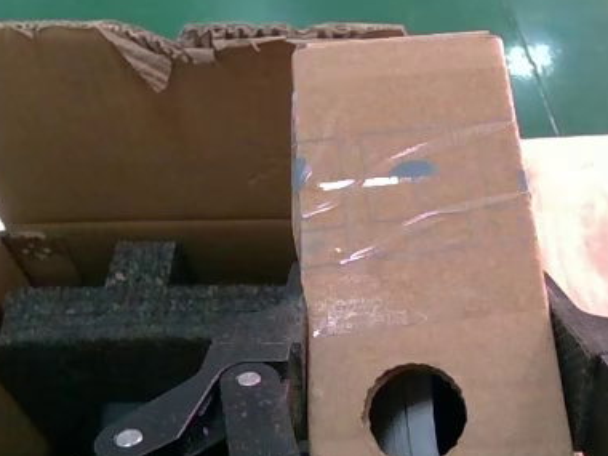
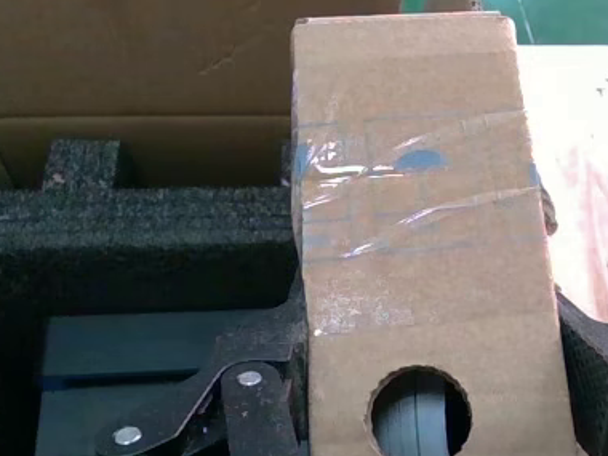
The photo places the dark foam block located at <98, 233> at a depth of 400 millimetres.
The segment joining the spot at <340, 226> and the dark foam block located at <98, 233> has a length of 285 millimetres.
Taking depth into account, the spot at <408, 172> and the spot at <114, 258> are 291 millimetres apart.
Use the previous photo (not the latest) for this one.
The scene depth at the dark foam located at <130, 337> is 430 millimetres.
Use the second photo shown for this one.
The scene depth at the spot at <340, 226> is 141 millimetres.
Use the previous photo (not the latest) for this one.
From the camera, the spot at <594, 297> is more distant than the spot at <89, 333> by 754 millimetres.
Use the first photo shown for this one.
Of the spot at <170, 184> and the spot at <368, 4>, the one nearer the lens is the spot at <170, 184>.
